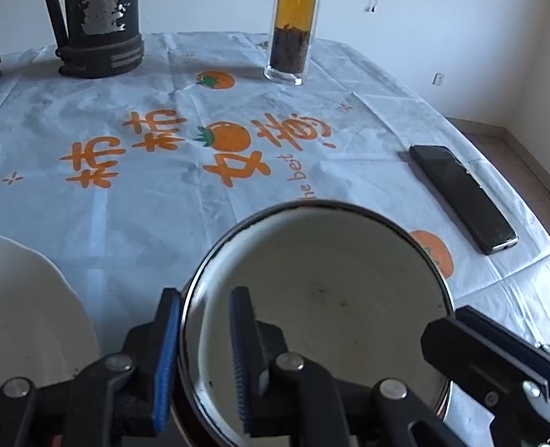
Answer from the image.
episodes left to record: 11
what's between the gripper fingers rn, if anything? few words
rim of a white-lined round container

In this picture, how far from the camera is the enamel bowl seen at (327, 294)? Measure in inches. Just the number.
6.4

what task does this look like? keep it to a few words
grasping a round container by its rim

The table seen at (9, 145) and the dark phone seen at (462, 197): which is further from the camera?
dark phone

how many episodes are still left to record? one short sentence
There are 11 episodes left to record.

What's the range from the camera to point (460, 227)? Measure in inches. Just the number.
11.9

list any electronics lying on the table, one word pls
Phone

